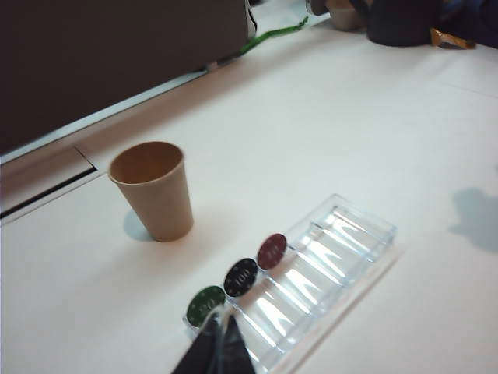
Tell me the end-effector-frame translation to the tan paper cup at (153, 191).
left 0.090 m, then down 0.087 m, then forward 0.227 m
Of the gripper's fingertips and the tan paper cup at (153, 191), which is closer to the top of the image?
the tan paper cup at (153, 191)
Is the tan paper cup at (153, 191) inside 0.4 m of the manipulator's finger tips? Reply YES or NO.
YES
